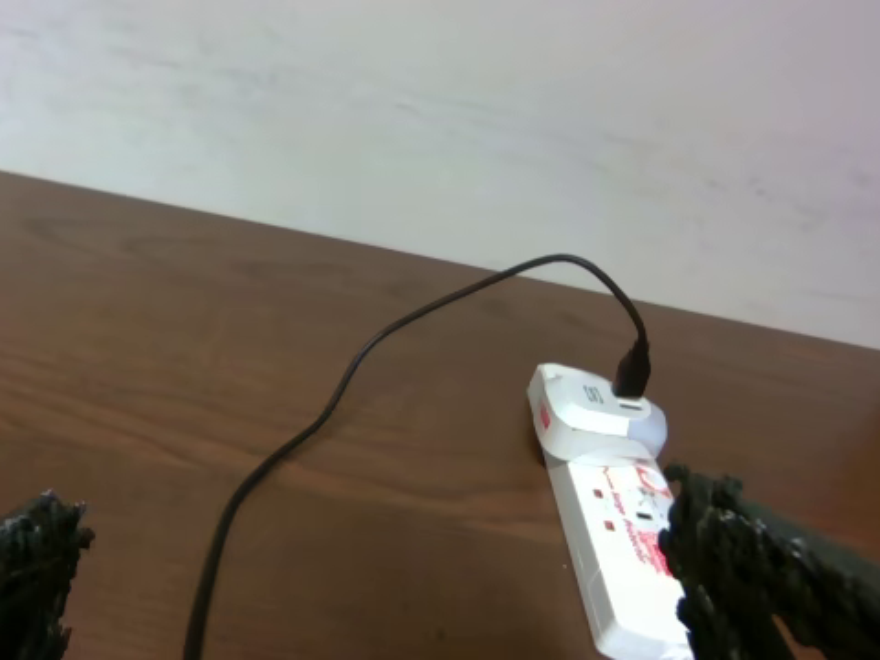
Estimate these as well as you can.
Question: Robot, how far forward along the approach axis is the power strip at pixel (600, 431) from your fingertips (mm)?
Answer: Around 205 millimetres.

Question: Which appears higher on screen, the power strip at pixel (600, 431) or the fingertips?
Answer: The power strip at pixel (600, 431).

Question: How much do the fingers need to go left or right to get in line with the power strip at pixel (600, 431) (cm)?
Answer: Right: 13.4 centimetres.

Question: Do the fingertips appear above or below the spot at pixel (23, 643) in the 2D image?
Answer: Above.

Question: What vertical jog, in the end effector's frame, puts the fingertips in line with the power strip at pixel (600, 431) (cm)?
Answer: Down: 11.8 centimetres.

